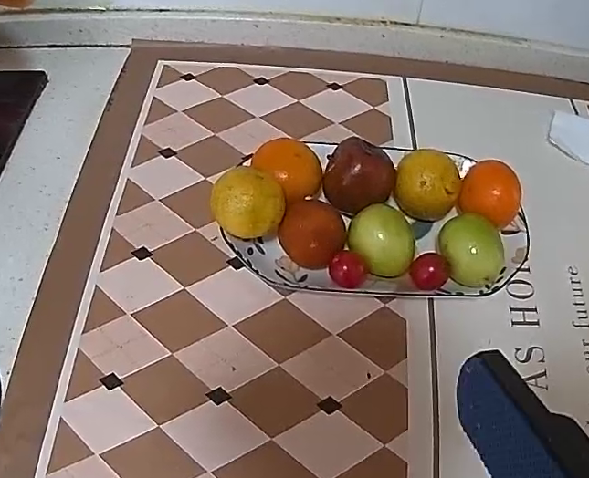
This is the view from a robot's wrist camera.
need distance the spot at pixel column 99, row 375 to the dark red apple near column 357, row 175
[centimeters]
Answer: I get 26.3 centimeters.
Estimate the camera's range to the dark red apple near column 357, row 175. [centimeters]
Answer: The depth is 46.0 centimeters.
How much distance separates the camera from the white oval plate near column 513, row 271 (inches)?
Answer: Roughly 18.1 inches.
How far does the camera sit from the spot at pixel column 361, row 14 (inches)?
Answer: 24.3 inches, roughly.
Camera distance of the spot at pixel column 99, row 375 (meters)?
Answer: Roughly 0.409 meters.
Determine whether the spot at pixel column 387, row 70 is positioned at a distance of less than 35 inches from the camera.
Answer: Yes
